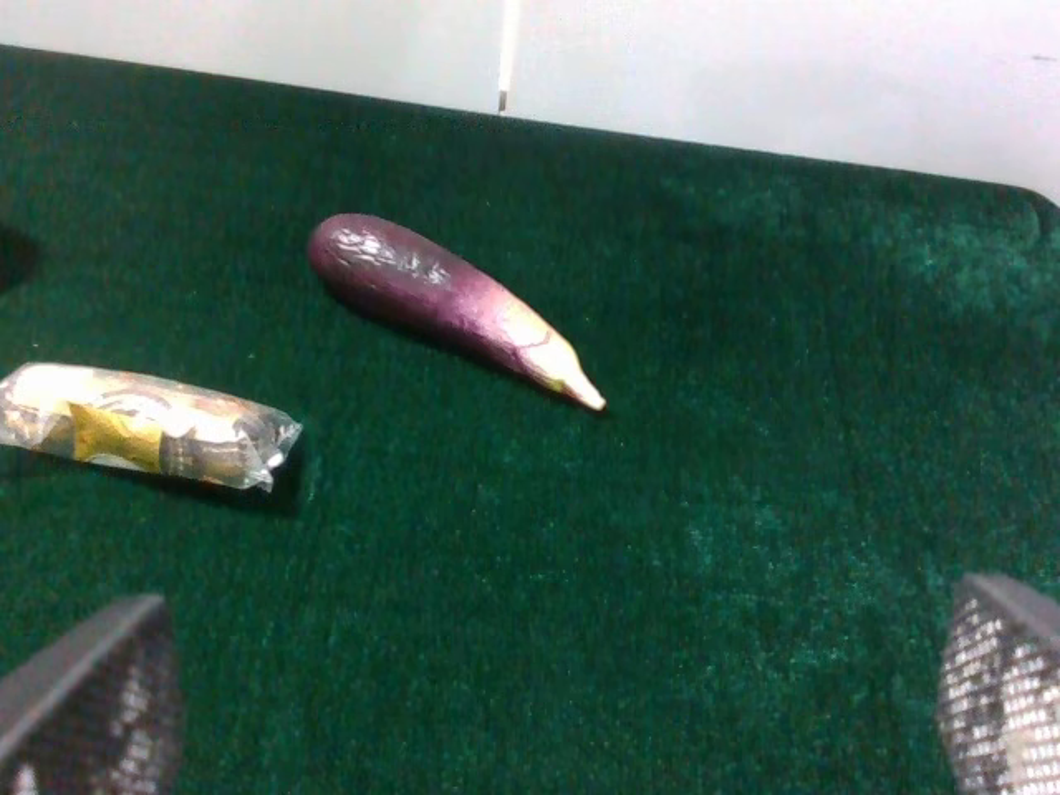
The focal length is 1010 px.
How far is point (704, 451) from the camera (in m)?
0.494
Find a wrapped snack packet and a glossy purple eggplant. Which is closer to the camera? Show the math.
Wrapped snack packet: pixel (141, 426), depth ≈ 42.6 cm
Glossy purple eggplant: pixel (446, 303), depth ≈ 49.5 cm
Depths: 42.6 < 49.5
Closer: wrapped snack packet
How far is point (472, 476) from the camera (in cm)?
46.7
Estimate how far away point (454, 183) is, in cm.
61.3
